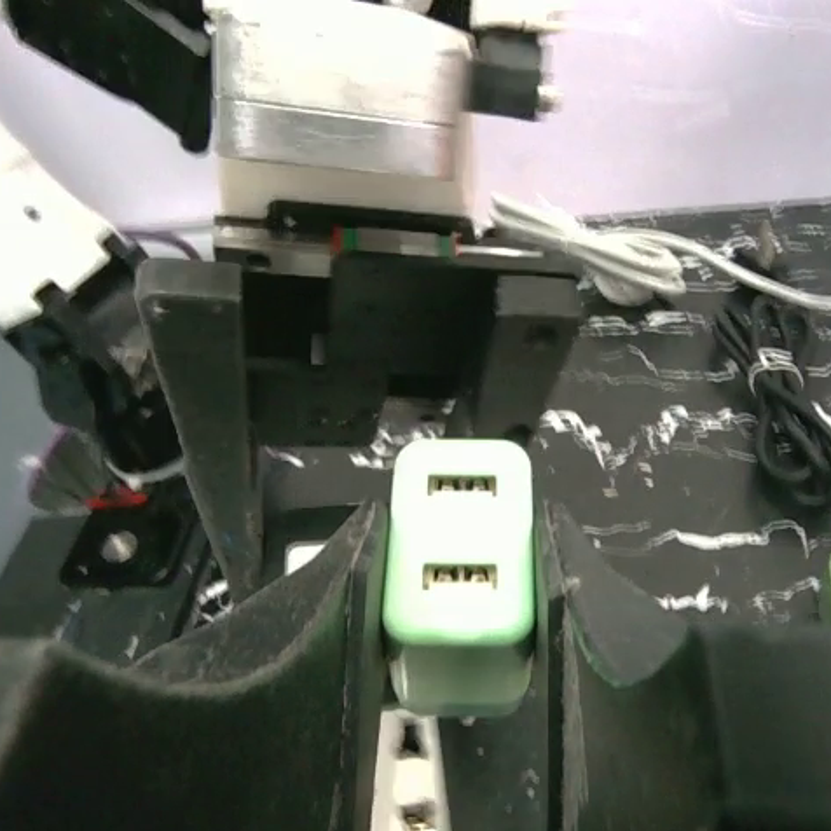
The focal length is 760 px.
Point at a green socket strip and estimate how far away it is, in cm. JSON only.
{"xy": [460, 550], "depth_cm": 13.0}
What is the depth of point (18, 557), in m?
0.464
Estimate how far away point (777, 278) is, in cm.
58.1
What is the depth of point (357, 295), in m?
0.199
